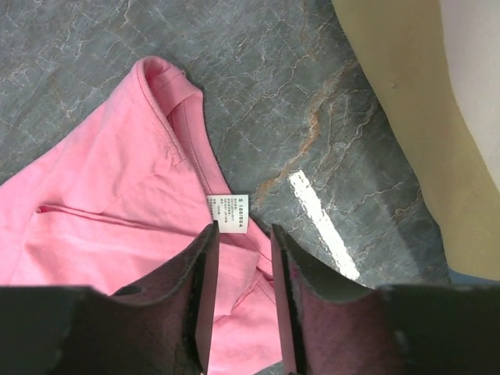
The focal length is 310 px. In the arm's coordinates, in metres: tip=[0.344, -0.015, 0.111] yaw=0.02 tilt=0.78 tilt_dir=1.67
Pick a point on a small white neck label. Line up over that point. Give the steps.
Small white neck label: at (228, 208)
Going straight down, the gripper lands at: (254, 203)
Offset right in the image ≈ -0.020 m
Offset up in the image ≈ -0.004 m
Image right, in the arm's axes = (cos(yaw), sin(yaw)) = (cos(0.02), sin(0.02)) = (1.000, 0.020)
Image up, in the arm's axes = (-sin(yaw), cos(yaw)) = (-0.020, 1.000)
Move = offset right × image right + offset up × image up = -0.020 × (1.000, 0.020) + (-0.004) × (-0.020, 1.000) = (-0.020, -0.004) m
New position = tip + move = (0.344, -0.015) + (-0.020, -0.004) = (0.324, -0.019) m
Length of the move = √((-0.020)² + (-0.004)²) = 0.02040 m
Lined up to begin with (within 0.02 m)? 0.02040 ≥ 0.02, so no
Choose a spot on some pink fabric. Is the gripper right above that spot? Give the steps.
Pink fabric: at (112, 203)
Going straight down, the gripper lands at: (254, 203)
Offset right in the image ≈ -0.110 m
Offset up in the image ≈ 0.001 m
Image right, in the arm's axes = (cos(yaw), sin(yaw)) = (cos(0.02), sin(0.02)) = (1.000, 0.020)
Image up, in the arm's axes = (-sin(yaw), cos(yaw)) = (-0.020, 1.000)
Move = offset right × image right + offset up × image up = -0.110 × (1.000, 0.020) + 0.001 × (-0.020, 1.000) = (-0.110, -0.001) m
New position = tip + move = (0.344, -0.015) + (-0.110, -0.001) = (0.234, -0.016) m
Length of the move = √((-0.110)² + (-0.001)²) = 0.110 m
Lined up (within 0.02 m)? 0.110 ≥ 0.02, so no
